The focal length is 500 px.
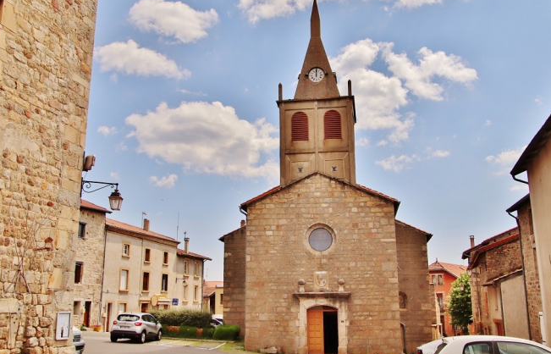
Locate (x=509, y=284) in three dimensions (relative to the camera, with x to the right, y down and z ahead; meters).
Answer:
(9.68, 4.46, 20.47)

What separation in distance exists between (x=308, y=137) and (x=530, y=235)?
13471 millimetres

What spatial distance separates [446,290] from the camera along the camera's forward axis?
52.9 meters

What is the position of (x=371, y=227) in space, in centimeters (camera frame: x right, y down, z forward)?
(393, 205, 2024)

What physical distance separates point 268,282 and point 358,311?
3.69m

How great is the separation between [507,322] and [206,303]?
4060cm

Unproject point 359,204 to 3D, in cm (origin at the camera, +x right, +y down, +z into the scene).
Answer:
(347, 114, 2053)

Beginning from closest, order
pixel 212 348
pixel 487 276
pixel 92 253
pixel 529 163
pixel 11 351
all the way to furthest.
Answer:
pixel 11 351 → pixel 529 163 → pixel 212 348 → pixel 487 276 → pixel 92 253

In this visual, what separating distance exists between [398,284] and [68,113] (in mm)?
15760

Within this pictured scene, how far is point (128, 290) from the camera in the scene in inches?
1410

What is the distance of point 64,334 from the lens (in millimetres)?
9114

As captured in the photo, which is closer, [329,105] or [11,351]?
[11,351]

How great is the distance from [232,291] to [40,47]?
16.7 m

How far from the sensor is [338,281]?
1972cm

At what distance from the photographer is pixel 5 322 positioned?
26.0 feet

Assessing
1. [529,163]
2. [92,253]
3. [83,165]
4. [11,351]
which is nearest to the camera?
[11,351]

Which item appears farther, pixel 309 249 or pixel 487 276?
pixel 487 276

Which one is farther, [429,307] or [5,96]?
[429,307]

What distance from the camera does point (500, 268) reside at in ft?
76.4

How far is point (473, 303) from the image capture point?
91.3 feet

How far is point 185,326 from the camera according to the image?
23982 mm

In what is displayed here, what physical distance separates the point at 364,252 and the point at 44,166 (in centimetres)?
1387

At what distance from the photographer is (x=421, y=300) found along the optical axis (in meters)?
22.5
